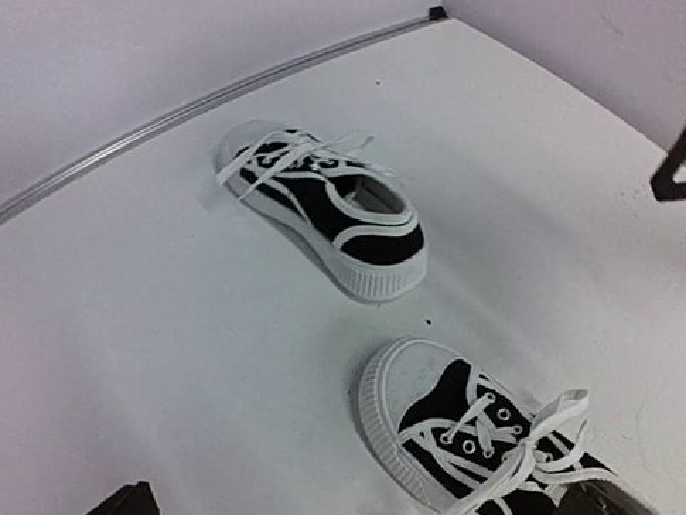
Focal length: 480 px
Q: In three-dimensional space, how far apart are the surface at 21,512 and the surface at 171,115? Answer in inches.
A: about 18.3 inches
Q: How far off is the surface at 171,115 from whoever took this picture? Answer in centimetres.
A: about 55.8 centimetres
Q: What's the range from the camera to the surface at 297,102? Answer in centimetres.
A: about 56.4 centimetres
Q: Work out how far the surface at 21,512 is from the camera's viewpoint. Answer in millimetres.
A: about 275 millimetres
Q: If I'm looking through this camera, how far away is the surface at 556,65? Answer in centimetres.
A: about 67.4 centimetres
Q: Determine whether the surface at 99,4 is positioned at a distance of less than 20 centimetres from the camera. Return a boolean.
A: false
